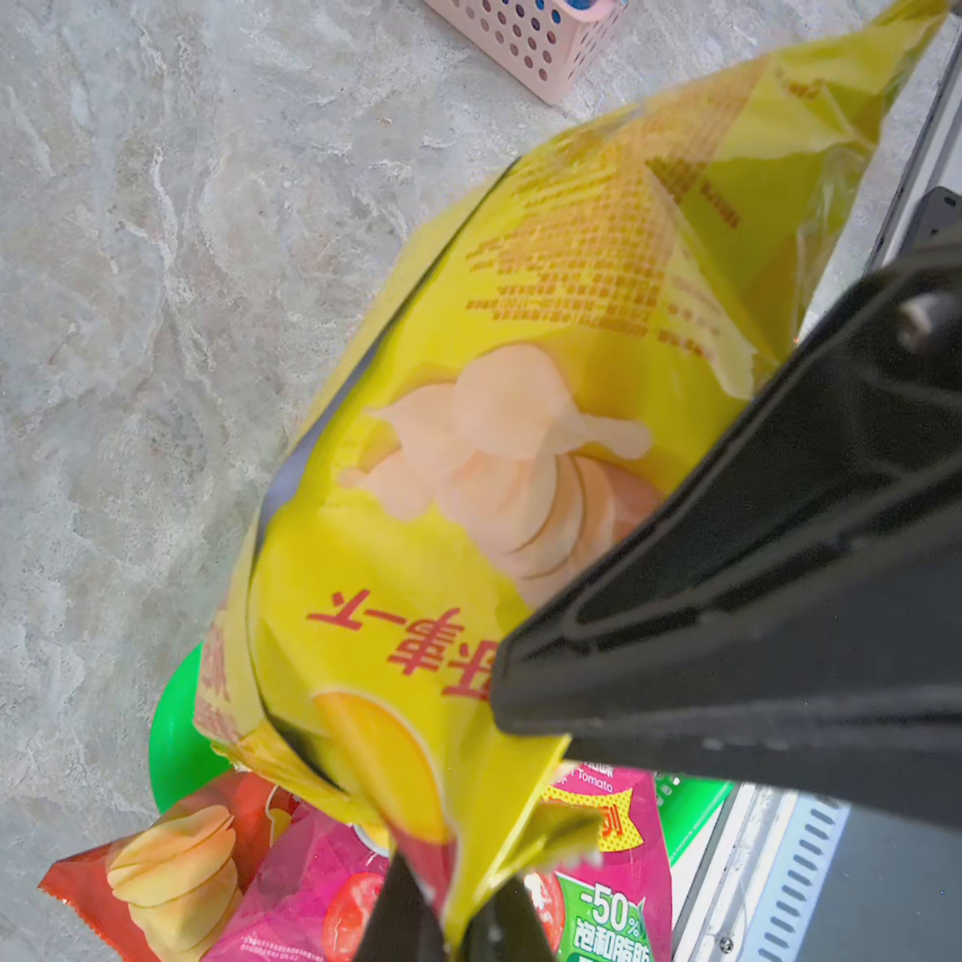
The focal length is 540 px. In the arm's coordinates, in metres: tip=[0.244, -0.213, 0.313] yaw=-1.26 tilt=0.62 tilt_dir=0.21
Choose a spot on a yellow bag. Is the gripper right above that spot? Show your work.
Yellow bag: at (584, 318)
Going straight down, the gripper lands at: (459, 807)
Gap right in the image ≈ 0.023 m
Gap up in the image ≈ 0.083 m
Image right, in the arm's axes = (cos(yaw), sin(yaw)) = (cos(-1.26), sin(-1.26)) = (0.306, -0.952)
Image up, in the arm's axes = (-sin(yaw), cos(yaw)) = (0.952, 0.306)
Move = gap right × image right + gap up × image up = 0.023 × (0.306, -0.952) + 0.083 × (0.952, 0.306) = (0.086, 0.004) m
Goal = tip + move = (0.244, -0.213) + (0.086, 0.004) = (0.330, -0.209) m
Distance to move = √(0.086² + 0.004²) = 0.086 m
Lined up (within 0.02 m)? 0.086 ≥ 0.02, so no
